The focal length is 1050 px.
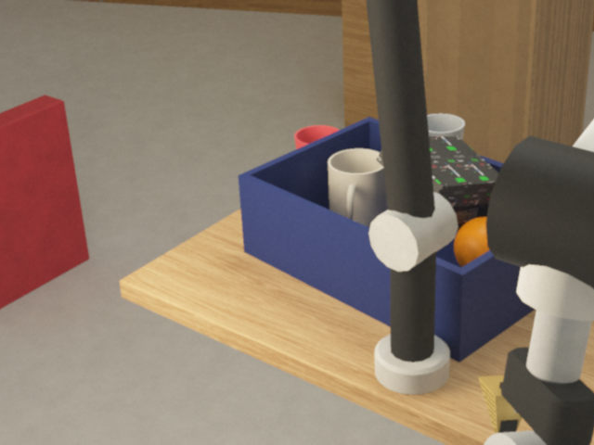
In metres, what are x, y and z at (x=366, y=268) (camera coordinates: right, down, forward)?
(0.085, 0.056, 1.286)

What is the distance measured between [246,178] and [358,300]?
9.04 inches

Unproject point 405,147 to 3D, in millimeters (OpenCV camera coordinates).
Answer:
(108, -75, 1054)

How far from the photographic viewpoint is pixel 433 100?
2.827m

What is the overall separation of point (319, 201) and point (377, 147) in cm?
12.2

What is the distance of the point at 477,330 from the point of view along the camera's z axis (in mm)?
1230

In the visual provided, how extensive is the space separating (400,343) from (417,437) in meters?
1.120

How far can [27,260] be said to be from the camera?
108.59 inches

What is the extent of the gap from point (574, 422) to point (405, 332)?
350 millimetres

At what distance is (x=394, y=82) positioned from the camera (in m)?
1.027

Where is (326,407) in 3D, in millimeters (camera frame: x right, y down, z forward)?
(65, 411, 2328)

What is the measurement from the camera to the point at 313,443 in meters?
2.225

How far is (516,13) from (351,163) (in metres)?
1.223

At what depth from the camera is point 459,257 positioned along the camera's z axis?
53.43 inches

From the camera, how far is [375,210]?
1.466 metres

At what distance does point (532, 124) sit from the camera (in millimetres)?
2691

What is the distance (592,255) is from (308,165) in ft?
2.498

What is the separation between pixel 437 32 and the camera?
273.0 centimetres
